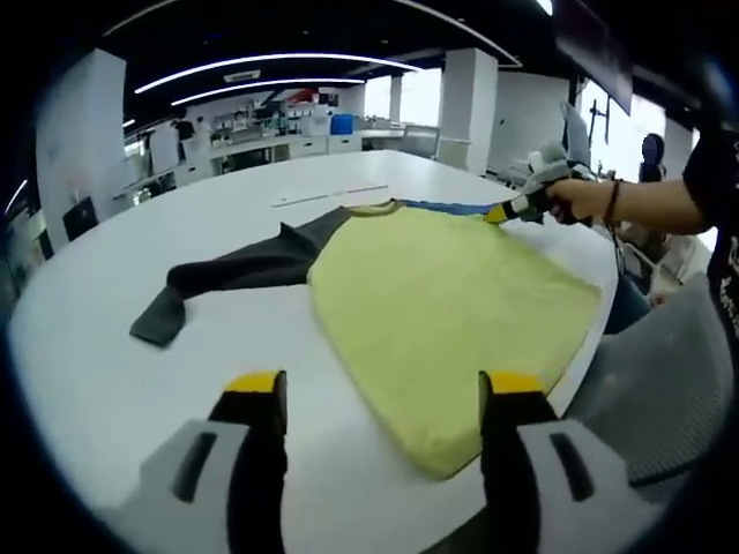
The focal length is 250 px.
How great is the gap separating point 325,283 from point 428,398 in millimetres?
173

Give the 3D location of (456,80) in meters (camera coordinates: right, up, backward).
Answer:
(1.405, 3.518, -3.290)

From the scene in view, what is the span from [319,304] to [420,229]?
0.752 feet

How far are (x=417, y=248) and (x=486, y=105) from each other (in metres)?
4.715

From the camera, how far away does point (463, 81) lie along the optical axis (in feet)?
10.463

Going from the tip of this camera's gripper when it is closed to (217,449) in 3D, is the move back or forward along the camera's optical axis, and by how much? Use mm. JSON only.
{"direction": "back", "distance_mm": 78}

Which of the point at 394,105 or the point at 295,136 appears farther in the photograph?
the point at 394,105

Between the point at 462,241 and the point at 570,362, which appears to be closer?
the point at 570,362

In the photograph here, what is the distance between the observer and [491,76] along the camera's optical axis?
3.097 meters

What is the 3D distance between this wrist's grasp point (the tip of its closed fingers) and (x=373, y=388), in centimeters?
7.0

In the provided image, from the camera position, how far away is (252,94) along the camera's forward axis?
4.473 meters

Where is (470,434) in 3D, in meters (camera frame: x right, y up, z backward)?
(0.067, -0.121, -0.144)

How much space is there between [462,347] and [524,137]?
17.245 feet

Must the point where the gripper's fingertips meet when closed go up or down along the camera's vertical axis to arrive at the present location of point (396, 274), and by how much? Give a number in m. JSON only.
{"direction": "up", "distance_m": 0.048}

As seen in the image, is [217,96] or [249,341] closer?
[249,341]

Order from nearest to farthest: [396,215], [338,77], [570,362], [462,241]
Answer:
[570,362], [462,241], [396,215], [338,77]

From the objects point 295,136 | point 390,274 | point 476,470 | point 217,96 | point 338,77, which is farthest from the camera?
point 338,77

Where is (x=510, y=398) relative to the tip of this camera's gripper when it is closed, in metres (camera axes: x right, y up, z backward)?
(0.054, 0.000, 0.047)

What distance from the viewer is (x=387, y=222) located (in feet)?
1.385

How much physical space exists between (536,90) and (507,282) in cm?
535.1

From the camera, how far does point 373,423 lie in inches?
6.19

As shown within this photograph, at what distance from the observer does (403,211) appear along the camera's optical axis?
46.4 cm

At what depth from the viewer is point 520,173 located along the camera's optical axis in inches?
99.35

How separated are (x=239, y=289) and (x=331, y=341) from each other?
14.8 centimetres

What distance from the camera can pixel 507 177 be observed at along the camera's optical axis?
281.7 centimetres

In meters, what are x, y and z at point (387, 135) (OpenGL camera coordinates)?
(0.091, 1.704, -2.718)

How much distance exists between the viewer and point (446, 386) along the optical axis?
0.592 ft
